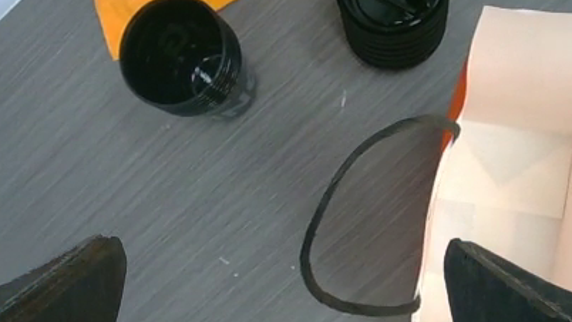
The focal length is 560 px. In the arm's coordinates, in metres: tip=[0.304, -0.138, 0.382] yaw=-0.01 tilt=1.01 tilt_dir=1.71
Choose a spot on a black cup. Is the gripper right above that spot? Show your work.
Black cup: at (182, 61)
Where the gripper would land: (381, 245)
Gap right in the picture ≈ -0.169 m
Gap up in the picture ≈ 0.163 m
Picture right, in the arm's axes = (cos(yaw), sin(yaw)) = (cos(-0.01), sin(-0.01)) = (1.000, -0.010)
Picture up, in the arm's axes = (-sin(yaw), cos(yaw)) = (0.010, 1.000)
Move = gap right × picture right + gap up × picture up = -0.169 × (1.000, -0.010) + 0.163 × (0.010, 1.000) = (-0.167, 0.165) m
New position = tip + move = (0.304, -0.138) + (-0.167, 0.165) = (0.137, 0.027) m
Length of the move = √((-0.167)² + 0.165²) = 0.235 m
Lined up (within 0.02 m)? 0.235 ≥ 0.02, so no
